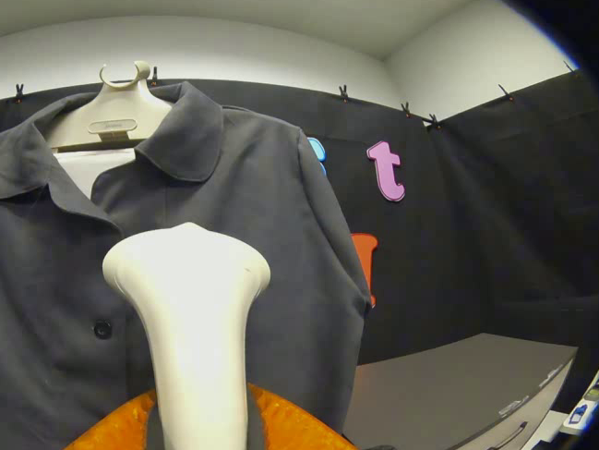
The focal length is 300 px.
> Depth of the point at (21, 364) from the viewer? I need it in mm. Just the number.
140
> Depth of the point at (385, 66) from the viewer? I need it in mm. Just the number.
2832
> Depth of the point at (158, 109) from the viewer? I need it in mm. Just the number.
303
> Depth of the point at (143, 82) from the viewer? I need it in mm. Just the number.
323
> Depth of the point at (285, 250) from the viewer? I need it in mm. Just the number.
278
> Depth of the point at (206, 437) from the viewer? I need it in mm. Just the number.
75
